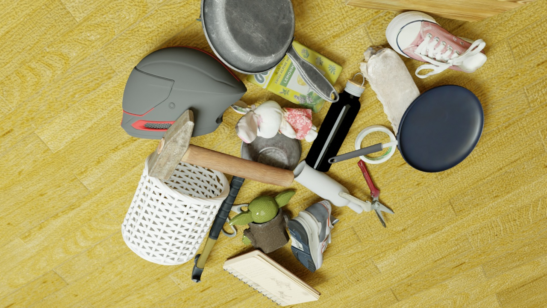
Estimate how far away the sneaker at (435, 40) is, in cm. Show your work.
Edges: (388, 24), (481, 66)
True span parallel to the image plane ~ 20.2 cm
Span in pixels = sqrt((481 - 388)**2 + (66 - 24)**2) = 102 px
Focal length ~ 390 px
Distance from the camera = focal length * true span / span in pixels = 390 * 20.2 / 102 = 77.2 cm
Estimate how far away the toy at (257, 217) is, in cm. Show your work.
Edges: (228, 222), (288, 222)
True span parallel to the image plane ~ 14.8 cm
Span in pixels = 288 - 228 = 60 px
Distance from the camera = focal length * true span / span in pixels = 390 * 14.8 / 60 = 96.2 cm
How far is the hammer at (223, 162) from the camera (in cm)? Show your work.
Edges: (177, 118), (289, 185)
True span parallel to the image plane ~ 26.5 cm
Span in pixels = sqrt((289 - 177)**2 + (185 - 118)**2) = 131 px
Distance from the camera = focal length * true span / span in pixels = 390 * 26.5 / 131 = 78.9 cm
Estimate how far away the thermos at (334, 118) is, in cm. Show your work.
Edges: (363, 77), (317, 170)
True span parallel to the image plane ~ 23.1 cm
Span in pixels = sqrt((363 - 317)**2 + (170 - 77)**2) = 104 px
Distance from the camera = focal length * true span / span in pixels = 390 * 23.1 / 104 = 86.6 cm
